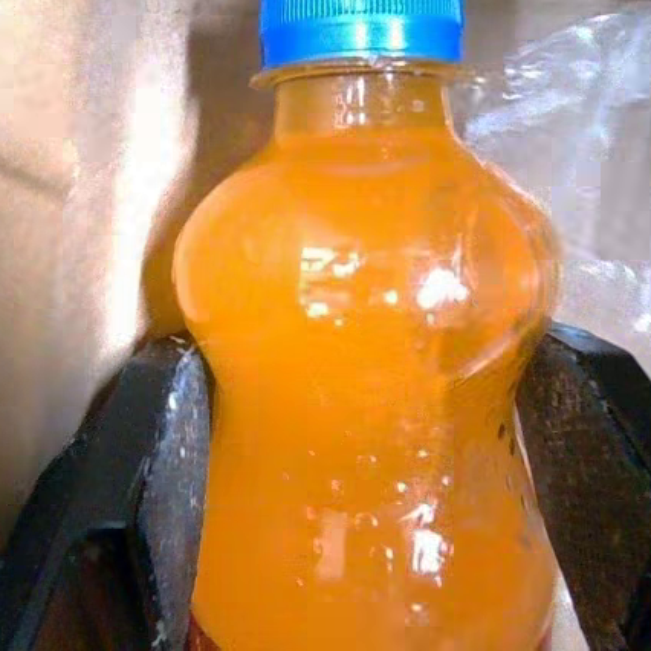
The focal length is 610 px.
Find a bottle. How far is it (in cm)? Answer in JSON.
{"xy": [365, 277], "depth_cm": 7.6}
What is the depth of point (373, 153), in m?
0.081
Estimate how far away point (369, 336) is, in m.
0.078
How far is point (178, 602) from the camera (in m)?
0.073
